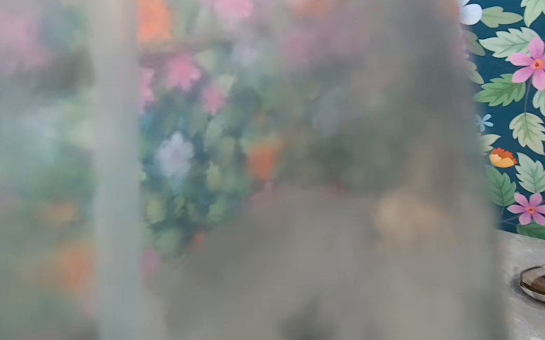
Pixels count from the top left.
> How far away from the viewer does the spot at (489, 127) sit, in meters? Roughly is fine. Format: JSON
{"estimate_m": 0.62}
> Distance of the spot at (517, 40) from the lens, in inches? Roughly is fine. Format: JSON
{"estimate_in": 22}
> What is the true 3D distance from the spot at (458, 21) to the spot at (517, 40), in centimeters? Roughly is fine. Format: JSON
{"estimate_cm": 9}
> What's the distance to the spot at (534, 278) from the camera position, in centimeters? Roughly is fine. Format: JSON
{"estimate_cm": 47}
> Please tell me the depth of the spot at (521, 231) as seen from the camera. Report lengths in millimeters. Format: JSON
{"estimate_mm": 655}
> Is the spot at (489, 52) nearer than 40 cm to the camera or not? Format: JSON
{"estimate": false}
